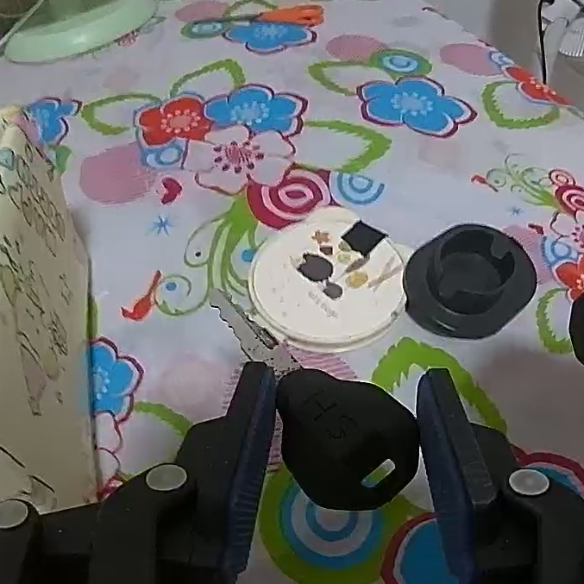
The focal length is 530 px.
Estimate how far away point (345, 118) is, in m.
0.347
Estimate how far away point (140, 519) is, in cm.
6.3
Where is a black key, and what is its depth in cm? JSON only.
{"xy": [344, 438], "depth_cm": 11.0}
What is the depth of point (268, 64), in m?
0.406
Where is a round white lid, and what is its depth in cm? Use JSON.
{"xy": [326, 278], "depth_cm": 24.0}
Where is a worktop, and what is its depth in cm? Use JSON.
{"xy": [420, 156], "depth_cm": 31.9}
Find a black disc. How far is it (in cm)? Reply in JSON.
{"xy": [469, 278], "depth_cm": 23.8}
